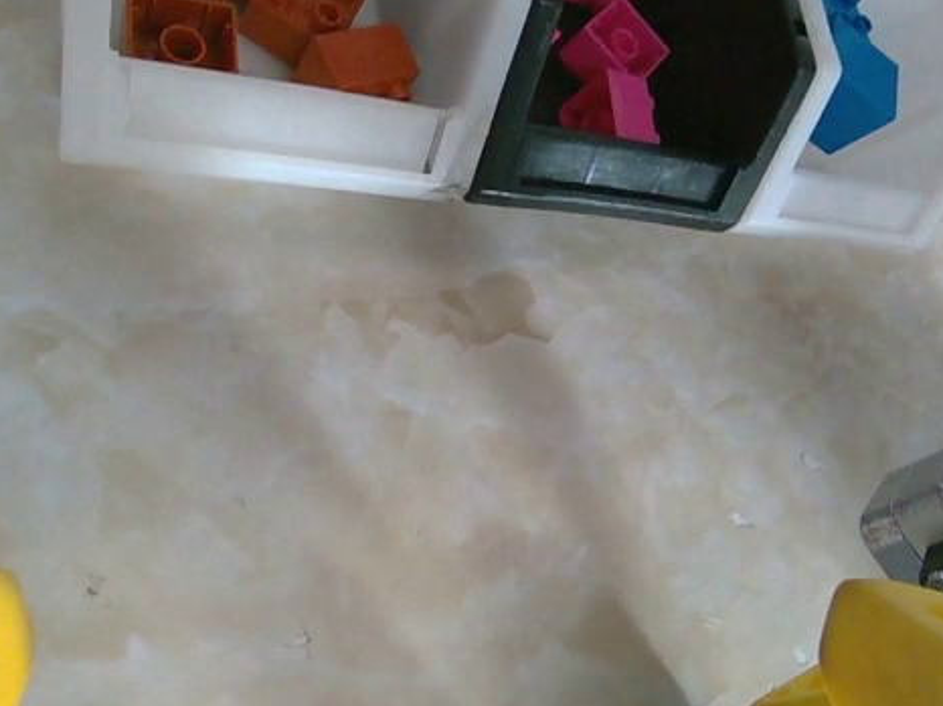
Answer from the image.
Which direction, right or left, would a robot push the white tray at pixel (919, 138) to get it to the black tray at pixel (697, 100)?
Left
In the image, which vertical direction moves the gripper away from the black tray at pixel (697, 100)?
Down
